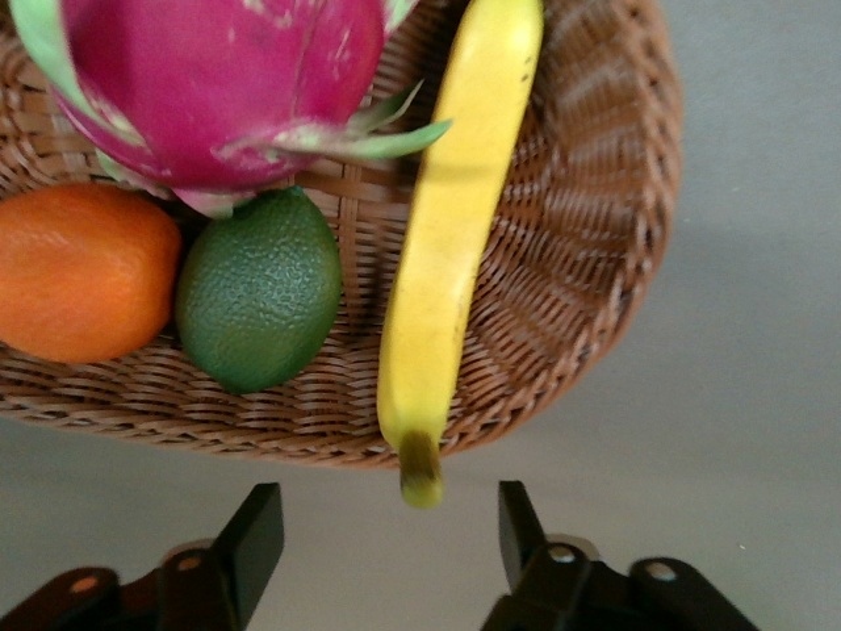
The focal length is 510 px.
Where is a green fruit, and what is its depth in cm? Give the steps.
Pixel: (259, 288)
Edges: (180, 338), (338, 252)
Span in the image = √((338 - 180)² + (338 - 252)²) = 180 px
True span ≈ 7.3 cm
Distance = focal length · true span / span in the image = 510 · 7.3 / 180 = 20.7 cm
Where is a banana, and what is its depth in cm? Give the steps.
Pixel: (461, 224)
Edges: (405, 237), (483, 254)
Span in the image = √((483 - 405)² + (254 - 237)²) = 80 px
True span ≈ 3.2 cm
Distance = focal length · true span / span in the image = 510 · 3.2 / 80 = 20.4 cm
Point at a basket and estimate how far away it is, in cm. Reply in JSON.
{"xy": [599, 251], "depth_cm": 21.3}
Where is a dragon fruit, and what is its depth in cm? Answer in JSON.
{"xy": [224, 78], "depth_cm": 13.6}
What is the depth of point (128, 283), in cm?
18.9
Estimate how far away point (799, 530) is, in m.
0.346
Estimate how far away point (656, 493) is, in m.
0.328
